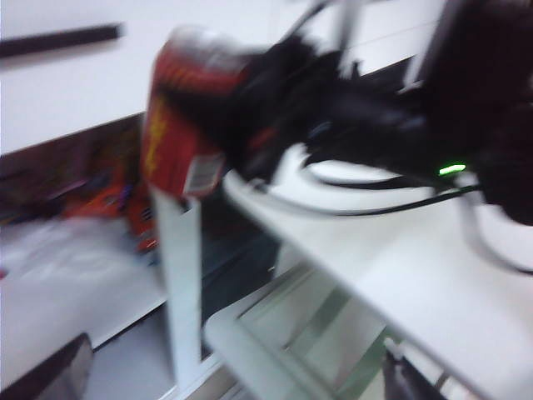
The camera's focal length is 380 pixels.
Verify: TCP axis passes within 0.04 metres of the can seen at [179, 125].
No.
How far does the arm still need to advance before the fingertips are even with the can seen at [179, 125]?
16.5 centimetres.
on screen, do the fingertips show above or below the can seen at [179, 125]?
Below.
